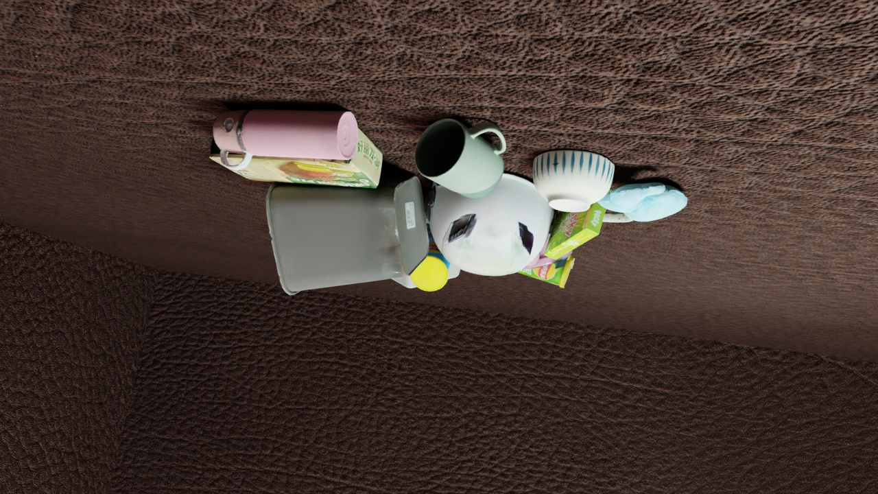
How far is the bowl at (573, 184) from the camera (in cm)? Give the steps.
Edges: (532, 180), (612, 180)
Physical size across the line of sight ≈ 11.6 cm
Size in pixels = 612 − 532 = 80 px
Focal length ≈ 630 px
Depth = focal length × physical size / size in pixels = 630 × 11.6 / 80 = 91.3 cm
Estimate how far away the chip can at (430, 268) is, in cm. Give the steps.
Edges: (443, 256), (418, 288)
Physical size across the line of sight ≈ 8.1 cm
Size in pixels = √((443 − 418)² + (288 − 256)²) = 41 px
Depth = focal length × physical size / size in pixels = 630 × 8.1 / 41 = 124.5 cm
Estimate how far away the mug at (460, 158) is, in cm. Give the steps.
Edges: (415, 150), (506, 150)
Physical size across the line of sight ≈ 12.2 cm
Size in pixels = 506 − 415 = 91 px
Depth = focal length × physical size / size in pixels = 630 × 12.2 / 91 = 84.5 cm
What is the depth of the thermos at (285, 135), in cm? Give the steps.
Edges: (215, 143), (357, 128)
Physical size across the line of sight ≈ 19.8 cm
Size in pixels = √((357 − 215)² + (143 − 128)²) = 143 px
Depth = focal length × physical size / size in pixels = 630 × 19.8 / 143 = 87.2 cm
